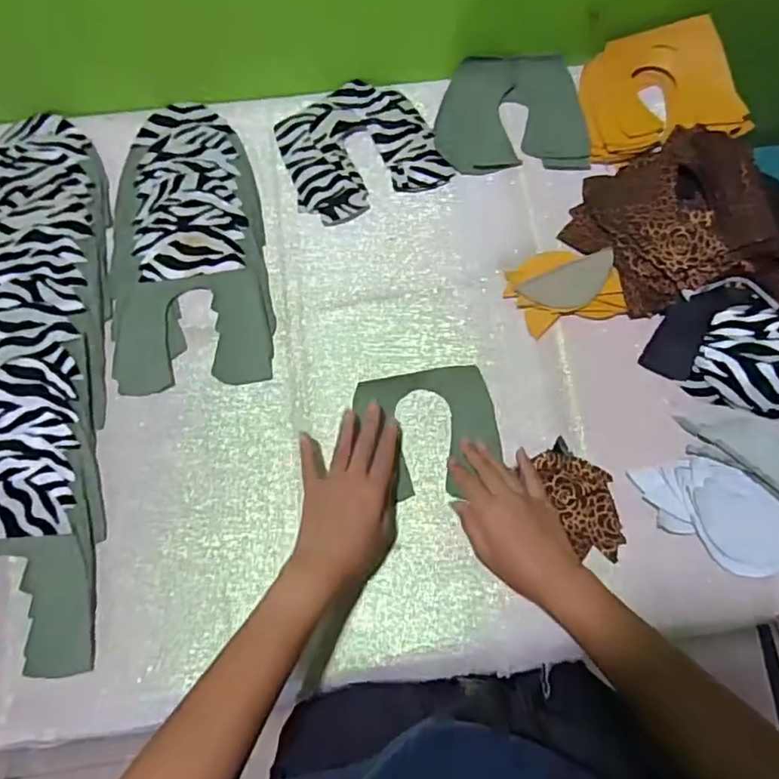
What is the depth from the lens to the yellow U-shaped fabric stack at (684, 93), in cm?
65.4
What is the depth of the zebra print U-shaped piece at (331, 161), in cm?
65.5
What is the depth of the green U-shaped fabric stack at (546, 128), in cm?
67.6
